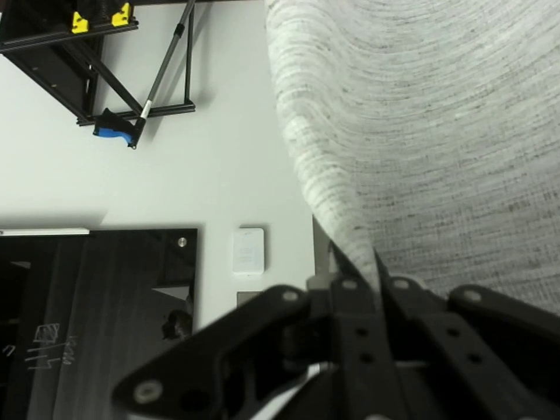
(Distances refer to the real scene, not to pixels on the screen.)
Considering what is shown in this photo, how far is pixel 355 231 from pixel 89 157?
1.30 m

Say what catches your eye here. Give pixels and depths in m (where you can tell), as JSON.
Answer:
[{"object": "curtain", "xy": [489, 151]}, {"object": "wall-mounted black board", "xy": [109, 304], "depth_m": 1.135}]

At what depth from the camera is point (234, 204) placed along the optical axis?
120.7cm

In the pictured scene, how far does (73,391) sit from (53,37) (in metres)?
0.88

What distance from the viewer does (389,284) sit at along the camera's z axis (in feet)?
0.42

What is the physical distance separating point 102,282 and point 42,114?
1.976 ft

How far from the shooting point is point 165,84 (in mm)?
1349

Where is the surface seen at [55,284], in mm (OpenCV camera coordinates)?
(-615, 204, 1157)

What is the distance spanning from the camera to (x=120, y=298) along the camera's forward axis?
3.740ft

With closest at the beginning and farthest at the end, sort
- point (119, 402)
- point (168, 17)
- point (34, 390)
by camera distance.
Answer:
1. point (119, 402)
2. point (34, 390)
3. point (168, 17)

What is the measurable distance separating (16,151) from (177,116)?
0.52 metres

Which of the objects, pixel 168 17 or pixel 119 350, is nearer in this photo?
pixel 119 350

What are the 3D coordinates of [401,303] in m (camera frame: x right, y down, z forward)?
(0.033, 0.026, 0.119)

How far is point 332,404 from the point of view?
0.277 ft

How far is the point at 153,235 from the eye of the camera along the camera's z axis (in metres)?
1.19

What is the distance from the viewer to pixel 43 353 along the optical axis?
109.9 centimetres

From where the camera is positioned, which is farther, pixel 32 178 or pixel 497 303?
pixel 32 178

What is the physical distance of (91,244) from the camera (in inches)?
46.93
